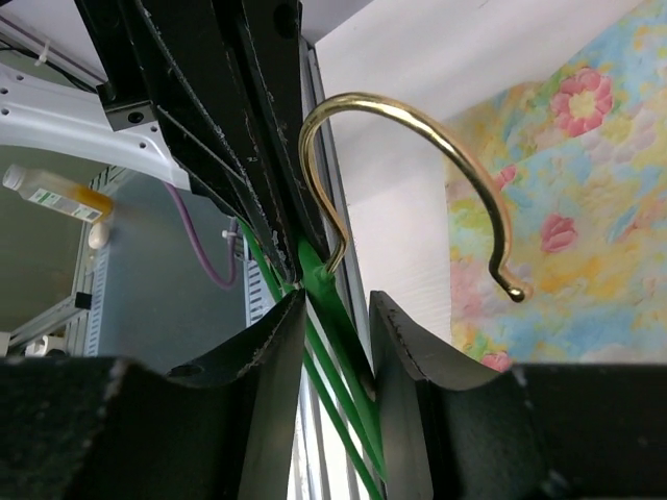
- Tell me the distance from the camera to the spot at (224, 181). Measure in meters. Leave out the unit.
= 0.17
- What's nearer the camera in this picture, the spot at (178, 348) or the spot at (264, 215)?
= spot at (264, 215)
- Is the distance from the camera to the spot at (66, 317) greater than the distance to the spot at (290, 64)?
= Yes.
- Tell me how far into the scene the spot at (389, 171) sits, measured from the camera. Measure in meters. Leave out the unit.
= 0.44
